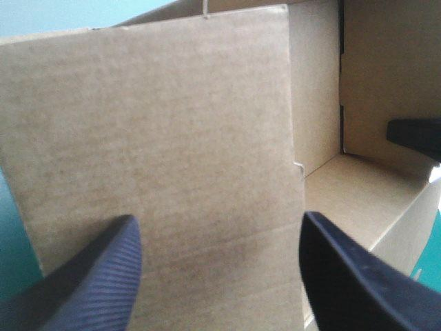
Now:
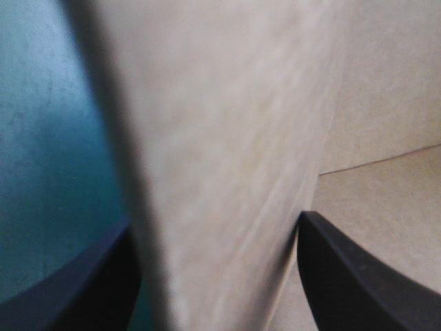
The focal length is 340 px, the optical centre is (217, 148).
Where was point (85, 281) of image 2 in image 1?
on the gripper
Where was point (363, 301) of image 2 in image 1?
on the gripper
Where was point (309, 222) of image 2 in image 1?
on the gripper
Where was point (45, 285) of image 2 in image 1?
on the gripper
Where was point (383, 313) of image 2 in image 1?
on the gripper
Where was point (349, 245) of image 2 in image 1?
on the gripper
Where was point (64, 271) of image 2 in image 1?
on the gripper
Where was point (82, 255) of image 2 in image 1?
on the gripper
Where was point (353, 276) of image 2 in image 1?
on the gripper
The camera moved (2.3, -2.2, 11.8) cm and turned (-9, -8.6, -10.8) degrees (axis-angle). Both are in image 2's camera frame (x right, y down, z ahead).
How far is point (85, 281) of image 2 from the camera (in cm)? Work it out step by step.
Same point in image 1: it moves with the camera, so can't triangulate
Depth by eye ≈ 7.6 cm
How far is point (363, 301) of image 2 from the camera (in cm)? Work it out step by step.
Same point in image 1: it moves with the camera, so can't triangulate
Depth by eye ≈ 7.2 cm
